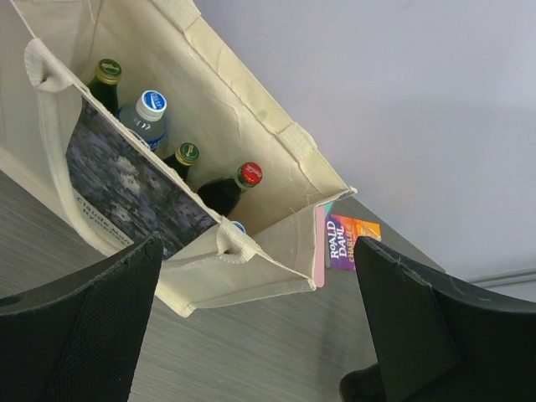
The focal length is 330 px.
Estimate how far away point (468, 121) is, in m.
0.623
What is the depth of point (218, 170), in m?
0.445
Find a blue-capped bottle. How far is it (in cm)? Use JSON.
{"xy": [142, 116], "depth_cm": 38.3}
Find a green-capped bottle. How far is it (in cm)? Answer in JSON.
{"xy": [103, 85], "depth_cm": 39.5}
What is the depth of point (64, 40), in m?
0.320
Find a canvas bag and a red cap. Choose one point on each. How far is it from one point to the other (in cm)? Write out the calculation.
Canvas bag: pixel (88, 173), depth ~ 36.9 cm
Red cap: pixel (252, 172), depth ~ 37.8 cm
Offset in the image plane ~ 18.5 cm
Depth offset = 37.8 - 36.9 = 0.9 cm
Total distance = sqrt(offset in the image plane**2 + depth offset**2) = sqrt(18.5**2 + 0.9**2) = 18.5 cm
